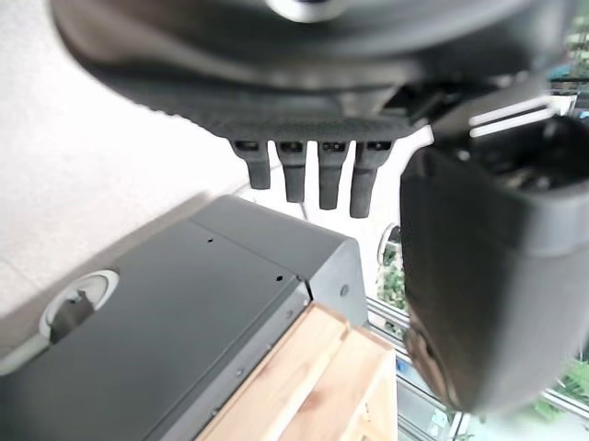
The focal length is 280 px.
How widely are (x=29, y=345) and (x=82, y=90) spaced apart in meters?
0.40

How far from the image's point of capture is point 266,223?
1.726ft

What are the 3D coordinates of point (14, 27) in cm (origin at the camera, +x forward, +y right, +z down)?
(36.7, -40.2, -27.7)

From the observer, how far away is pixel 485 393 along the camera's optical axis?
69 millimetres

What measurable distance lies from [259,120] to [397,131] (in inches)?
1.29

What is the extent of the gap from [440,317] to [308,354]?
0.32 meters

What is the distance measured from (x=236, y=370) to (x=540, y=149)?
0.35 meters

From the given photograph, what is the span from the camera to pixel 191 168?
61.9 cm

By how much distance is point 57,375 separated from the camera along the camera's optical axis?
35.2 cm

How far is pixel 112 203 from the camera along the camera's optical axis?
1.721 ft

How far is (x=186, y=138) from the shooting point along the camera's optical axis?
590 millimetres

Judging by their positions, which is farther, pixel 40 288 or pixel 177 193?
pixel 177 193

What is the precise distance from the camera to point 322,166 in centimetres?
12.2

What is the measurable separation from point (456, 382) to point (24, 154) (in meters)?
0.60

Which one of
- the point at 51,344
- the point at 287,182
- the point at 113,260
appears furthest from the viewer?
the point at 113,260

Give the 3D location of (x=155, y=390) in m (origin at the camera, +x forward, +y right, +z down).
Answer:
(0.311, -0.170, 0.178)

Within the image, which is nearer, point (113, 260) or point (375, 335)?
point (375, 335)

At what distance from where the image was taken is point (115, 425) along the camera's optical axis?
0.29 m

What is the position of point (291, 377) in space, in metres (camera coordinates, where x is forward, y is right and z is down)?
(0.335, -0.021, 0.176)

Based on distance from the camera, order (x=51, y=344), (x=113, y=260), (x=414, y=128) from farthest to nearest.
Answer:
(x=113, y=260) > (x=51, y=344) > (x=414, y=128)

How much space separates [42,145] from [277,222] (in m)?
0.38

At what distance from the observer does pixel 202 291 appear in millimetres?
415

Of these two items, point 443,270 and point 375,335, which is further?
point 375,335
